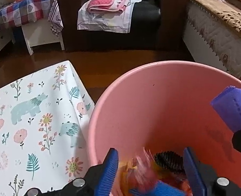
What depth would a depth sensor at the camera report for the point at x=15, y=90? The point at x=15, y=90 sits about 23.8 cm away.
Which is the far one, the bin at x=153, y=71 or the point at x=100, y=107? The bin at x=153, y=71 is farther.
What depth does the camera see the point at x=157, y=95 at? 23.2 cm.
